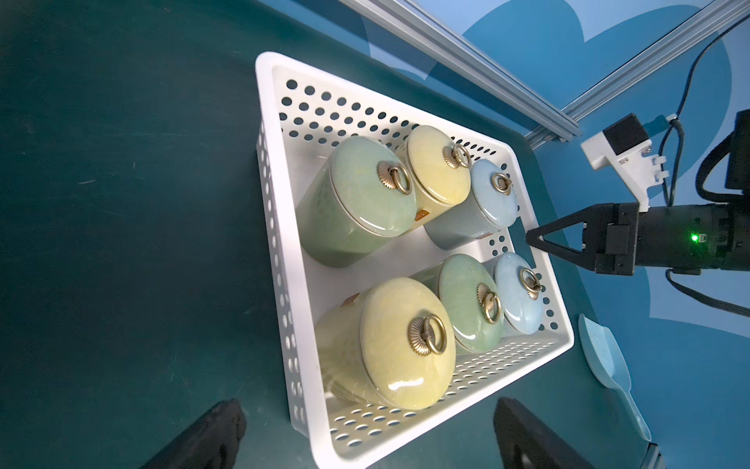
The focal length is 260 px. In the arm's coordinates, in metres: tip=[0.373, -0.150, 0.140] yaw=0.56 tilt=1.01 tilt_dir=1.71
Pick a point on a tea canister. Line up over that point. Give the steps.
Tea canister: pixel (386, 344)
Spot straight below the gripper: (323, 398)
Error right in the image ≈ 0.034 m
Error up in the image ≈ 0.025 m
Image right, in the arm's axes = (cos(yaw), sin(yaw)) = (cos(0.56), sin(0.56)) = (0.847, 0.531)
Image up, in the arm's axes = (-sin(yaw), cos(yaw)) = (-0.531, 0.847)
Move = error right · image right + error up · image up = 0.034 · (0.847, 0.531) + 0.025 · (-0.531, 0.847) = (0.016, 0.039) m
Goal = tip + move = (0.373, -0.150) + (0.016, 0.039) = (0.389, -0.111) m
Length of the move = √(0.016² + 0.039²) = 0.042 m
Already lined up (within 0.02 m)? 0.042 ≥ 0.02, so no
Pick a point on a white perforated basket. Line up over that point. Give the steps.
White perforated basket: pixel (316, 113)
Spot straight below the gripper: (323, 398)
Error right in the image ≈ -0.008 m
Error up in the image ≈ 0.211 m
Image right, in the arm's axes = (cos(yaw), sin(yaw)) = (cos(0.56), sin(0.56)) = (0.847, 0.531)
Image up, in the arm's axes = (-sin(yaw), cos(yaw)) = (-0.531, 0.847)
Move = error right · image right + error up · image up = -0.008 · (0.847, 0.531) + 0.211 · (-0.531, 0.847) = (-0.119, 0.174) m
Goal = tip + move = (0.373, -0.150) + (-0.119, 0.174) = (0.254, 0.024) m
Length of the move = √((-0.119)² + 0.174²) = 0.211 m
Already lined up (within 0.02 m)? 0.211 ≥ 0.02, so no
